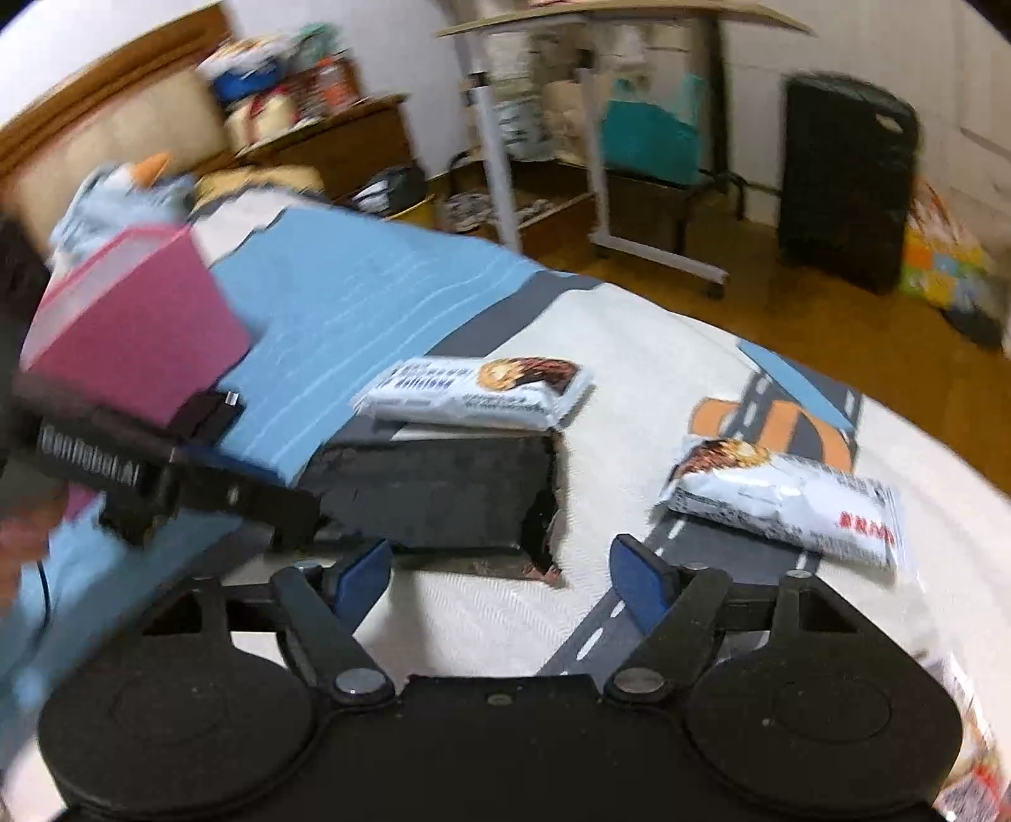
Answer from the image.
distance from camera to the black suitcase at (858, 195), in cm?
75.5 cm
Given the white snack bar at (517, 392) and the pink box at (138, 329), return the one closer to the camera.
The white snack bar
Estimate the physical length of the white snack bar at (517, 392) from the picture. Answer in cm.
10.2 cm
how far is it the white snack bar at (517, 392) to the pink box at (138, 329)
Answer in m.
0.252 m
